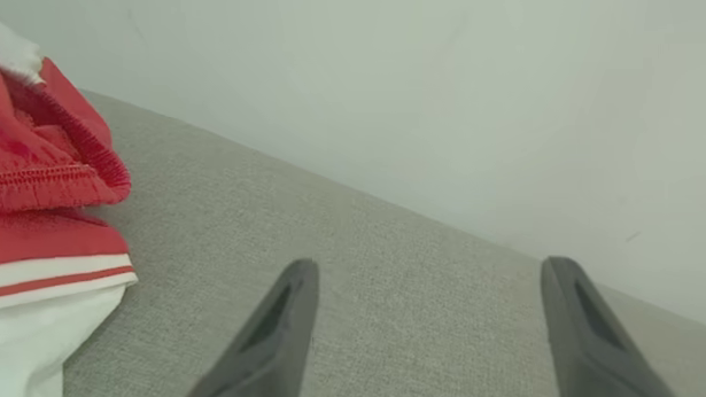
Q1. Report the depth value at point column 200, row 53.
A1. 627 mm

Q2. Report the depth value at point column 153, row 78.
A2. 649 mm

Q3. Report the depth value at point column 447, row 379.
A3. 288 mm

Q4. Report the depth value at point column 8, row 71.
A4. 280 mm

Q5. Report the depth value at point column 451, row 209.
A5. 626 mm

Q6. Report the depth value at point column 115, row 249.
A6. 280 mm

